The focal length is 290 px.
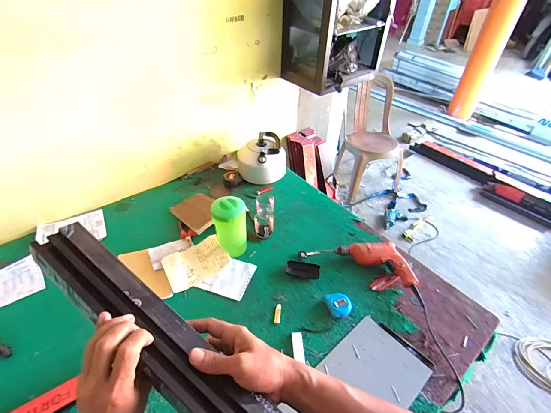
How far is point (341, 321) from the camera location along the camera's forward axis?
0.83 meters

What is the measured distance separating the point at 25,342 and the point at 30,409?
0.19m

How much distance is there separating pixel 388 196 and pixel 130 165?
6.157 ft

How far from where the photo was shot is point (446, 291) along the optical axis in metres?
0.93

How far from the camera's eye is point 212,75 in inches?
46.34

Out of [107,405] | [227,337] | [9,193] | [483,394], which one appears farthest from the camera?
[483,394]

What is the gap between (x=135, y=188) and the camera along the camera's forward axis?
4.038ft

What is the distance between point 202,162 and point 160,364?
3.696ft

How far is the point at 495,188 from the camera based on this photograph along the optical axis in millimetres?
2331

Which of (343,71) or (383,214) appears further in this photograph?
(383,214)

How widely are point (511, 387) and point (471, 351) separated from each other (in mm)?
896

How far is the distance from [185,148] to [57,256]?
3.105 feet

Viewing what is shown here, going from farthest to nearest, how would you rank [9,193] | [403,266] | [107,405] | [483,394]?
[483,394] > [9,193] > [403,266] > [107,405]

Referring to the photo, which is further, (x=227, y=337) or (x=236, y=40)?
(x=236, y=40)

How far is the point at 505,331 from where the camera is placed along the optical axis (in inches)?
59.87

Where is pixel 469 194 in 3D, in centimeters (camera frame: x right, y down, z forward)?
(161.8, -10.2, 239.4)

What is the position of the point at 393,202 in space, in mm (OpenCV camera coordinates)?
(925, -32, 2246)

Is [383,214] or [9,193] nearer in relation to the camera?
[9,193]

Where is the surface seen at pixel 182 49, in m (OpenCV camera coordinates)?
(-0.346, -0.584, 1.071)

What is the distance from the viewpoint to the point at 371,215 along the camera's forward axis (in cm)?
216.3

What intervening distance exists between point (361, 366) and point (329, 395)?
1.472 feet

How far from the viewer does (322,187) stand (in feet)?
5.62

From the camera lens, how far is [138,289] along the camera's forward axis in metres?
0.40
